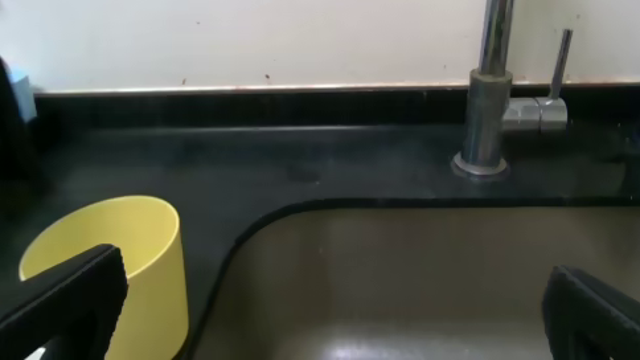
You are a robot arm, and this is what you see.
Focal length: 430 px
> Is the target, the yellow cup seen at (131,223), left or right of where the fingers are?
Left.
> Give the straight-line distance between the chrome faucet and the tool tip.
Approximately 318 millimeters.
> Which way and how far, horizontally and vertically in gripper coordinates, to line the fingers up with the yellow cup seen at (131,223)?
125 millimeters to the left and 99 millimeters down.
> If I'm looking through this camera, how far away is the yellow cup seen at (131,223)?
Approximately 261 millimeters.
